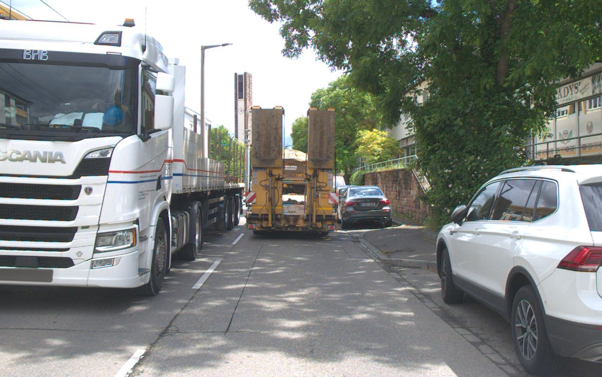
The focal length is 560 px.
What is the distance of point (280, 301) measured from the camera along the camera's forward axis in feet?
24.7

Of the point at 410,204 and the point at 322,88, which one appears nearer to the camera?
the point at 410,204

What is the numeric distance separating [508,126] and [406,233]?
4786 millimetres

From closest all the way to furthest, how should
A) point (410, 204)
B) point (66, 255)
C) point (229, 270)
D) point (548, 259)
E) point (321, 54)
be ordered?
1. point (548, 259)
2. point (66, 255)
3. point (229, 270)
4. point (321, 54)
5. point (410, 204)

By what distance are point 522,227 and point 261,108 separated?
10615 millimetres

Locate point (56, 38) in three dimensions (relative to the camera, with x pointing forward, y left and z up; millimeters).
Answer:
(6910, 2989, 1753)

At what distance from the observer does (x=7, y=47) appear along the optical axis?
22.2 feet

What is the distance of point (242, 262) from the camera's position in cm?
1118

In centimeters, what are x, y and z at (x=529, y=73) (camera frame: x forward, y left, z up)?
(1085, -443, 212)

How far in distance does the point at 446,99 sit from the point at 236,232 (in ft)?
26.4

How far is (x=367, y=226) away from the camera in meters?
20.4

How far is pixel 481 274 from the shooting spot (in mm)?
5994

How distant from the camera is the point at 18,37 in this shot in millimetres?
6880

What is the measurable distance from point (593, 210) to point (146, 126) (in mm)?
5198

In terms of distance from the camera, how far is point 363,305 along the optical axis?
7.25 metres

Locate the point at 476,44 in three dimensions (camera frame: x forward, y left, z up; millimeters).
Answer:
(11788, -3698, 2886)

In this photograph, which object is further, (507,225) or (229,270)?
(229,270)

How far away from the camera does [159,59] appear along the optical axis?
305 inches

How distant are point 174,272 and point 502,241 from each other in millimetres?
5448

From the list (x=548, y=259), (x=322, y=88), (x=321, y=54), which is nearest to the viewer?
(x=548, y=259)

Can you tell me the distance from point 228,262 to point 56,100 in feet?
13.9

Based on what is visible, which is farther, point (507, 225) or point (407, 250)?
point (407, 250)

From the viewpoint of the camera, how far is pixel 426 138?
1354cm
